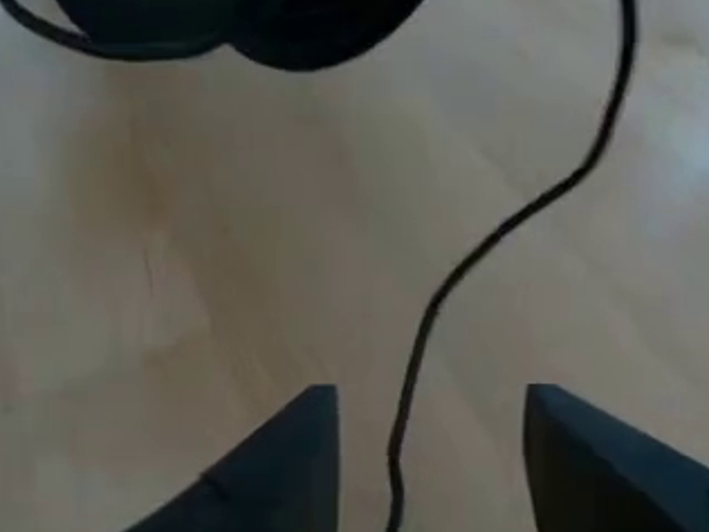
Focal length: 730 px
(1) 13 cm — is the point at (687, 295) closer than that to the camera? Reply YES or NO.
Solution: NO
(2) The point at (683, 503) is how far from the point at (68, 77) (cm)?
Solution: 23.1 cm
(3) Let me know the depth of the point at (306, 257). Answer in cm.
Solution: 18.2 cm
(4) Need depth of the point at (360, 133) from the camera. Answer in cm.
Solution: 21.3 cm
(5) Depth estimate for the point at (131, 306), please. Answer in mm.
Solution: 174 mm
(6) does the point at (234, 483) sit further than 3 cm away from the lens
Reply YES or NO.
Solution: YES
